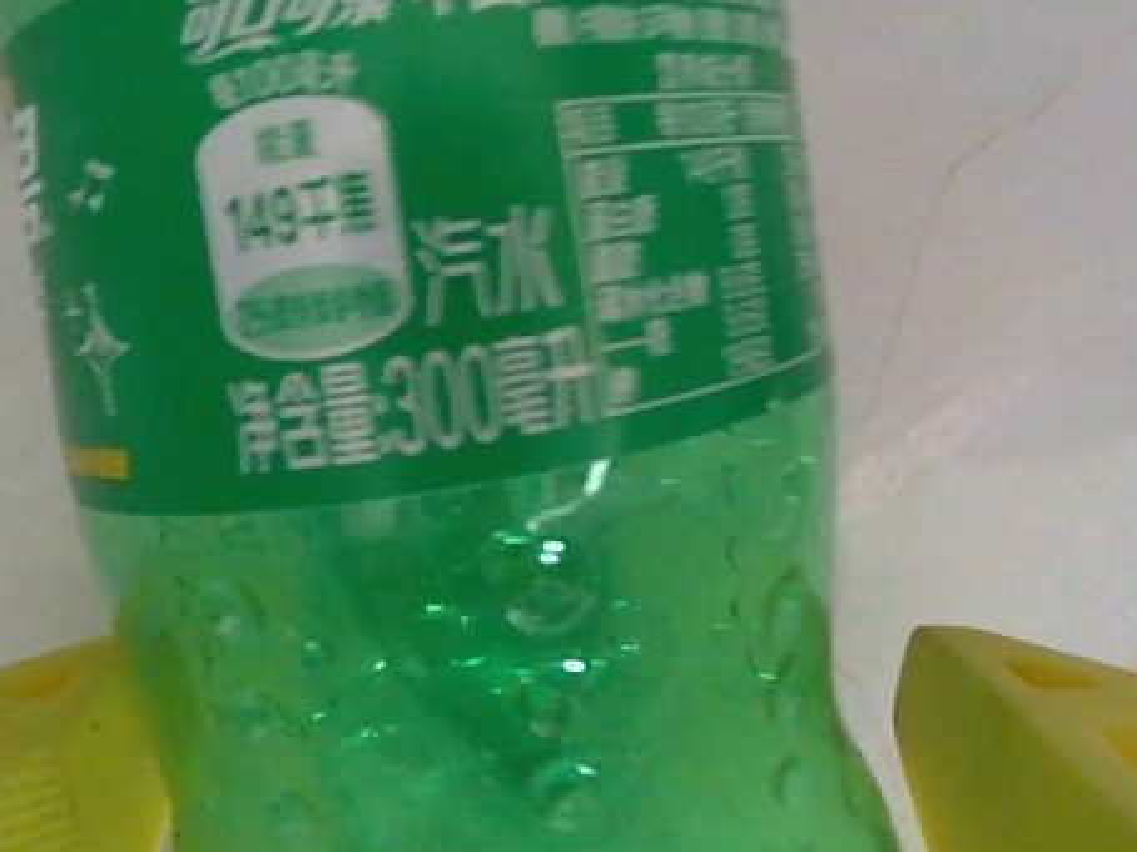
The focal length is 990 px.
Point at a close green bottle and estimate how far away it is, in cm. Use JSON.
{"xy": [474, 720], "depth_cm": 6.1}
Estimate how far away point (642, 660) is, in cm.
6.4
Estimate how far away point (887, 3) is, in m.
0.119
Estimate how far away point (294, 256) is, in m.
0.056
